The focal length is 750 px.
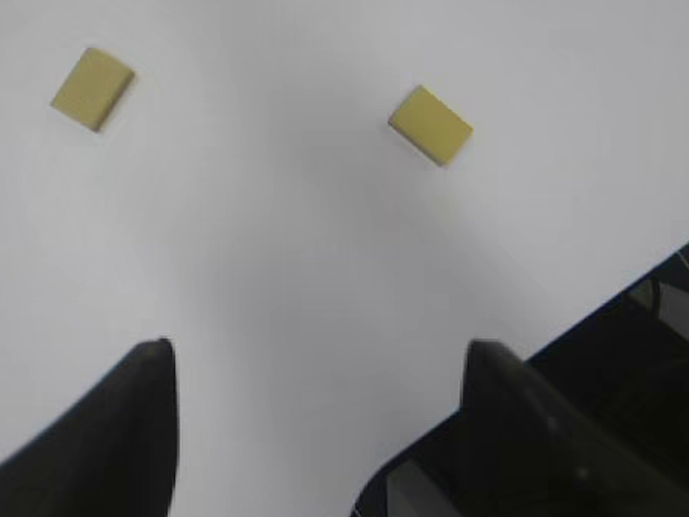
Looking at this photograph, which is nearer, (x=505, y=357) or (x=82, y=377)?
(x=505, y=357)

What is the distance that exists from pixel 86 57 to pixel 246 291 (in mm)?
123

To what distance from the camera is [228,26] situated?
1.082ft

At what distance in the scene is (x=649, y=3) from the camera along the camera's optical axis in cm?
34.9

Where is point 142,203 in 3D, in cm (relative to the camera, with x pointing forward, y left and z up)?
(33.1, 9.0, 2.4)

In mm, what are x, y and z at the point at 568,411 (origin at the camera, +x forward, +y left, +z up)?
(98, -28, -19)

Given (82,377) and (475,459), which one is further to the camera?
(82,377)

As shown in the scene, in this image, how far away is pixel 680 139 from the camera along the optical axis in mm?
355

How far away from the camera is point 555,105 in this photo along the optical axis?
0.348 metres

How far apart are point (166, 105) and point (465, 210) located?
14.2cm

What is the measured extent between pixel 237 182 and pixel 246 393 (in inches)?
3.69

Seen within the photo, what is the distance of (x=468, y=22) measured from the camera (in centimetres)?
34.1

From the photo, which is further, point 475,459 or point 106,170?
point 106,170

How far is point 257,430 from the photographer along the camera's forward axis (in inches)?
13.45

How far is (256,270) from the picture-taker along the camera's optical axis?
1.108 ft

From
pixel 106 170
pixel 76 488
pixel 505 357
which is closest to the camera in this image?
pixel 76 488

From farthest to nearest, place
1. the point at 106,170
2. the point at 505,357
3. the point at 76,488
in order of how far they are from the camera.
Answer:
the point at 106,170 > the point at 505,357 > the point at 76,488

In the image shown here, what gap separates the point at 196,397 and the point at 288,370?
4.2 centimetres

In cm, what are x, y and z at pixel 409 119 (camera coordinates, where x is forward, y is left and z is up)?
(33.1, -2.9, 6.1)

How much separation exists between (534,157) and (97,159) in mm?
197

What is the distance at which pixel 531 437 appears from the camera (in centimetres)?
9.3

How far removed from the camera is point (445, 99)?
34.2 cm

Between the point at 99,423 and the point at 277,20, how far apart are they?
27.2 centimetres
